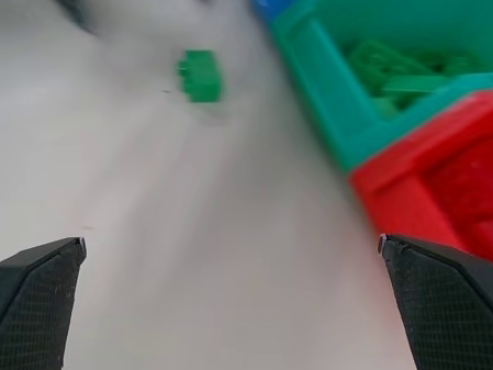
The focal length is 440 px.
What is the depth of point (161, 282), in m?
0.196
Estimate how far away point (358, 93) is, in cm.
21.7
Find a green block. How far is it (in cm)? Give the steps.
Pixel: (197, 69)
Edges: (179, 76), (221, 76)
Span in pixels = 221 - 179 = 42 px
Actual span ≈ 2.6 cm
Distance from the camera = focal length × actual span / span in pixels = 440 × 2.6 / 42 = 27.2 cm
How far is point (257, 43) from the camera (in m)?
0.305
